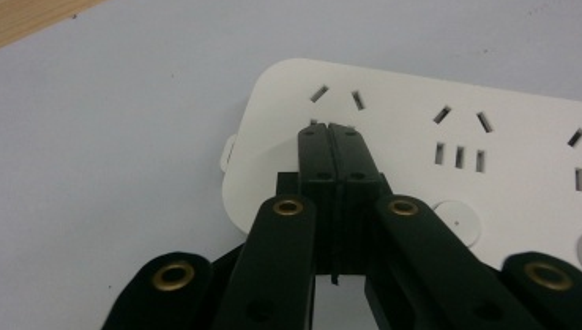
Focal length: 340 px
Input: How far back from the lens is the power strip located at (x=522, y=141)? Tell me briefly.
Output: The power strip located at (x=522, y=141) sits about 0.109m away.
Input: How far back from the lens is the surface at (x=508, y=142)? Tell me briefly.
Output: The surface at (x=508, y=142) sits about 0.109m away.
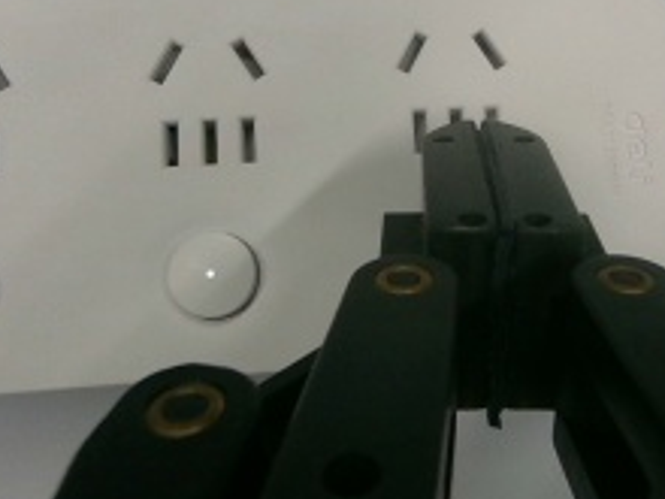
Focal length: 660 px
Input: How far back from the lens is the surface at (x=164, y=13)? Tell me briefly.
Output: The surface at (x=164, y=13) sits about 0.119m away.
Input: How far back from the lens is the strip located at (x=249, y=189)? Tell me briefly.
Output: The strip located at (x=249, y=189) sits about 0.116m away.
